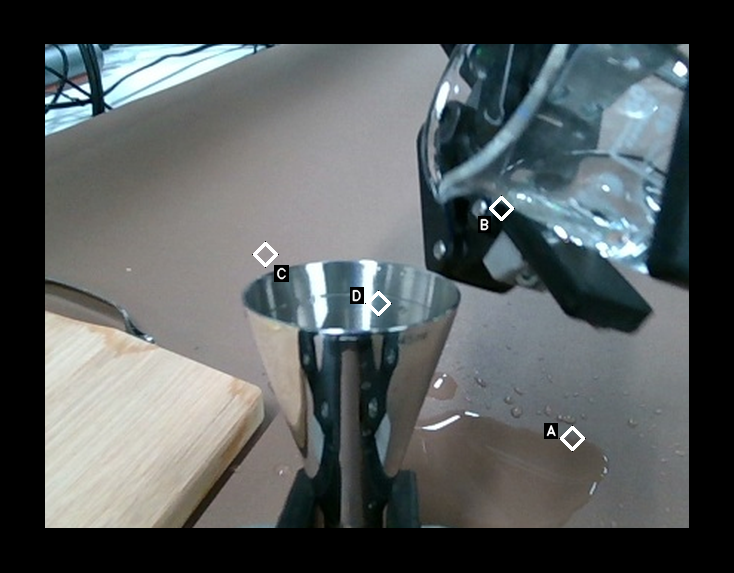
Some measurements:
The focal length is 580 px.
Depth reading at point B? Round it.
I'd say 19 cm.
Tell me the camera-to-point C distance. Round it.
About 35 cm.
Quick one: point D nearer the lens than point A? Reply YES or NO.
YES
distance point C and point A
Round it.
Just about 20 cm.
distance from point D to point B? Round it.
Estimated: 7 cm.
